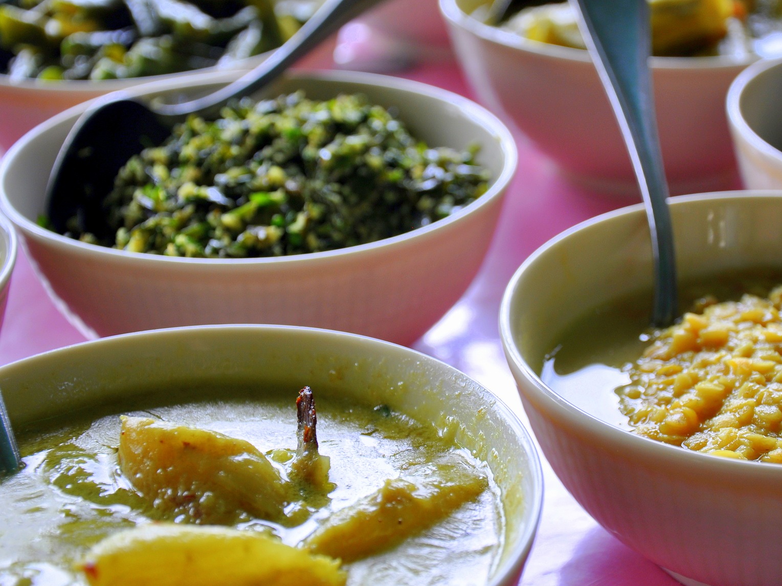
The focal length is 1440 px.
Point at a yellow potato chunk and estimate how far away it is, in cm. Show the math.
Location: (394, 513)
Edge pixels: (309, 548), (484, 477)
Size in the image = √((484 − 309)² + (548 − 477)²) = 189 px
Real size ≈ 4.3 cm
Distance from the camera = focal length × real size ÷ size in the image = 1440 × 4.3 ÷ 189 = 32.8 cm
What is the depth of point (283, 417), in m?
0.361
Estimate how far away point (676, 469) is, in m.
0.326
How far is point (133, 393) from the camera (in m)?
0.363
